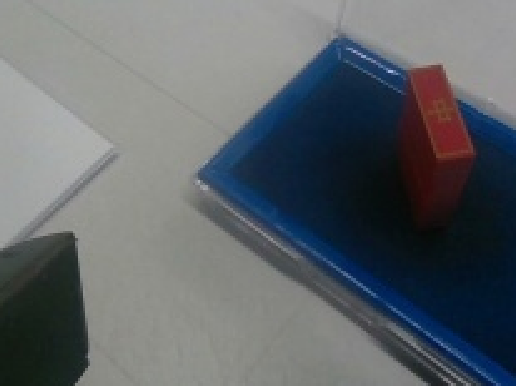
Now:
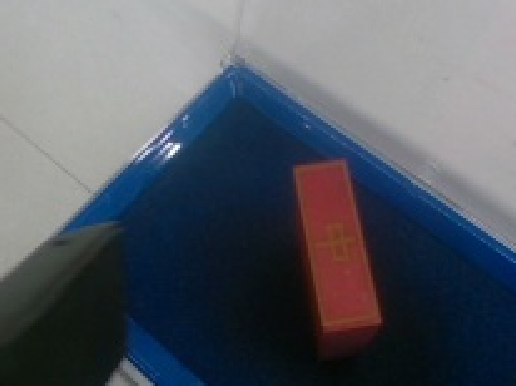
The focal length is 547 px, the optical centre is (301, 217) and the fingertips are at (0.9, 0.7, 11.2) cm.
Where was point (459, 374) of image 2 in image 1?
out of view
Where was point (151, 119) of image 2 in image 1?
[271, 83]
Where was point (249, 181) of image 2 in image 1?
[355, 116]
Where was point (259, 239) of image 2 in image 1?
[364, 154]
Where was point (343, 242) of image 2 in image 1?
[446, 110]
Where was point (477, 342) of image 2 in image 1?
out of view
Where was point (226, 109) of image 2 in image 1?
[333, 68]
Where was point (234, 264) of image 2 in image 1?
[348, 170]
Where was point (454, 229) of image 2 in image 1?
[513, 140]
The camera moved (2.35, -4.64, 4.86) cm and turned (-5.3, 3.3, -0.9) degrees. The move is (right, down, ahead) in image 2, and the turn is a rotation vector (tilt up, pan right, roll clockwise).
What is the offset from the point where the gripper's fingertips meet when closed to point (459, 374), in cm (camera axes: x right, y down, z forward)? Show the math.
Match in image 1: out of view, so can't triangulate
Depth by eye ~ 13.1 cm
Right of the camera = (x - centre x) * depth / focal length = (459 - 301) * 13.1 / 547 = 3.8 cm
Down from the camera = (y - centre y) * depth / focal length = (374 - 217) * 13.1 / 547 = 3.8 cm
From the fingertips = (right, down, depth) - fingertips = (3.8, 3.8, 13.1) - (0.9, 0.7, 11.2) = (2.9, 3.1, 1.9) cm
Between the fingers? no
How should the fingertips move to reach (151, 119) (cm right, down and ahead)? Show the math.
Match in image 1: (271, 83)
Lens distortion: small
Without the rotation = (271, 83) rotated by (5.3, -3.3, 0.9) degrees = (241, 26)
Parallax in y = 26 - 119 = -93 px
Pixels from centre = 26 - 217 = -191 px
Depth = (focal length * move down - pixels from centre * move ahead) / parallax = (547 * (-4.64) - (-191) * 4.86) / (-93) = (-2538.08 - (-928.26)) / (-93) = -1609.82 / (-93) = 17.3 cm
Right of the camera = (x - centre x) * depth / focal length = (151 - 301) * 17.3 / 547 = -4.7 cm
Down from the camera = (y - centre y) * depth / focal length = (119 - 217) * 17.3 / 547 = -3.1 cm
From the fingertips = (right, down, depth) - fingertips = (-4.7, -3.1, 17.3) - (0.9, 0.7, 11.2) = (-5.6, -3.8, 6.1) cm
Between the fingers? no
